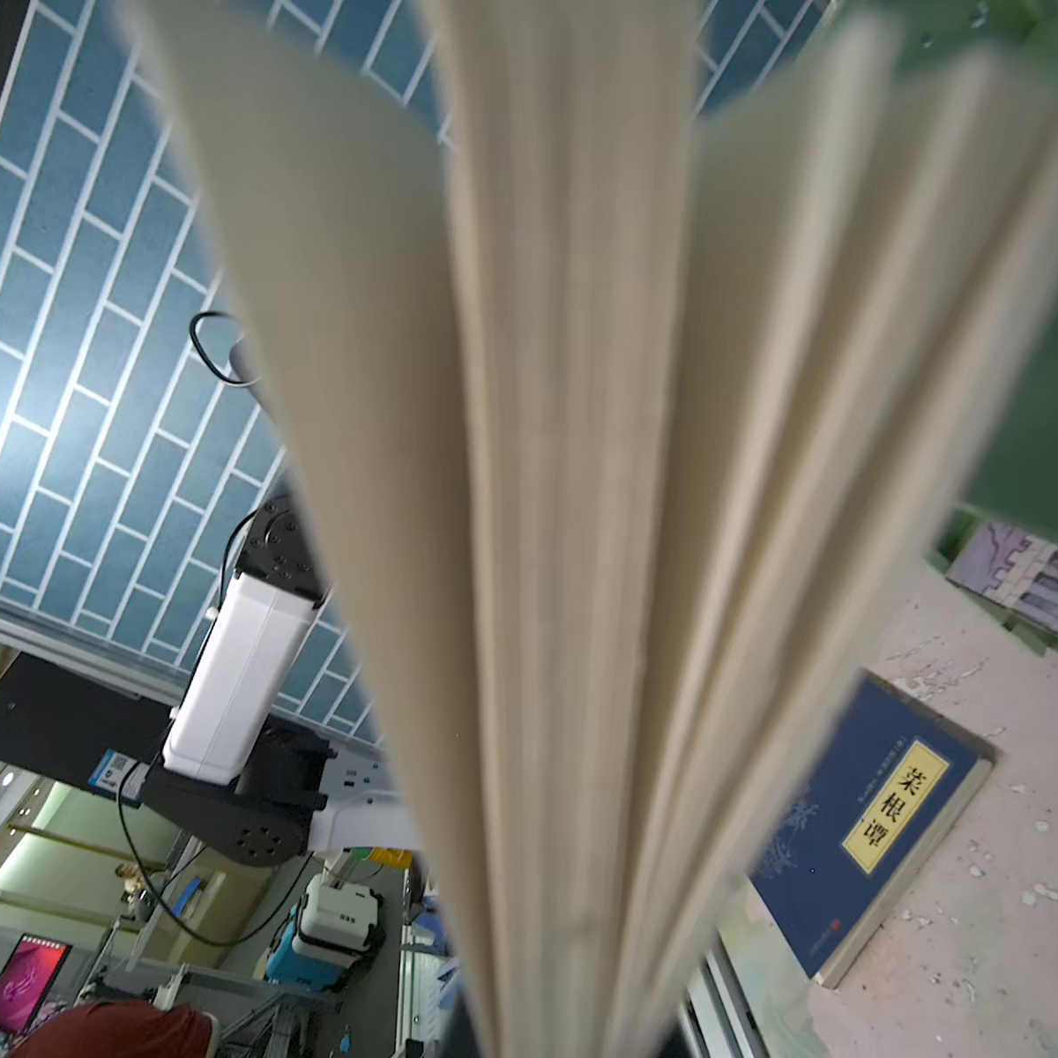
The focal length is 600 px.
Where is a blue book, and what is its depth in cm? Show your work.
Position in the image: (900, 773)
Edges: (791, 949), (933, 712)
Size in pixels = √((933 - 791)² + (949 - 712)²) = 276 px
Real size ≈ 19.5 cm
Depth = focal length · real size / size in pixels = 600 · 19.5 / 276 = 42.4 cm
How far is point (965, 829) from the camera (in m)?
0.397
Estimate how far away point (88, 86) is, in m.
0.533
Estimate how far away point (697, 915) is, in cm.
6.3
